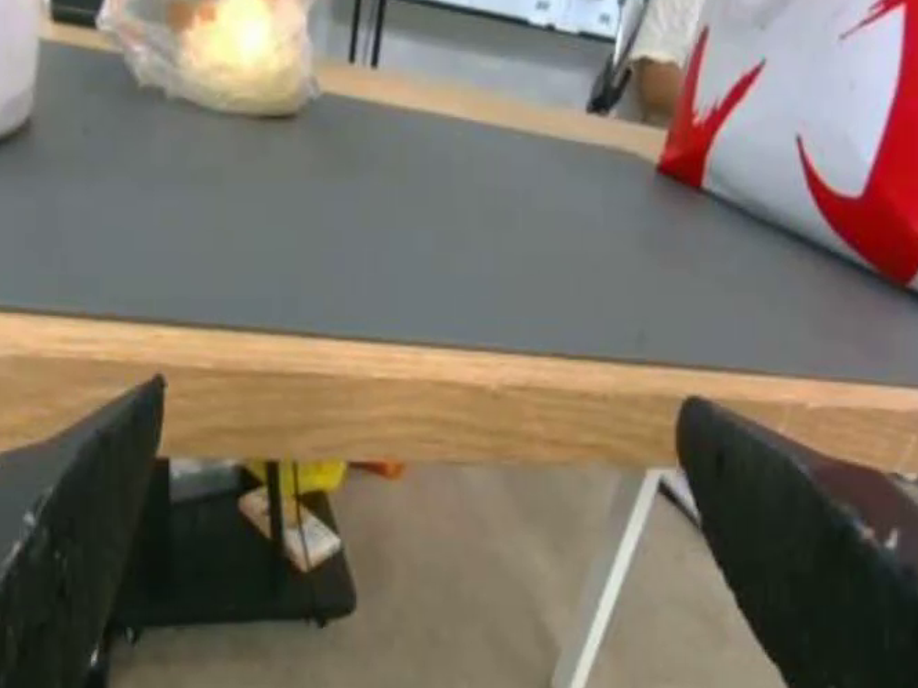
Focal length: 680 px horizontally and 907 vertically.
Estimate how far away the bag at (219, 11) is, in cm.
38.7
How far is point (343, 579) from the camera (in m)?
1.295
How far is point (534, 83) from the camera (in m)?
3.135
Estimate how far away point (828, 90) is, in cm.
39.7
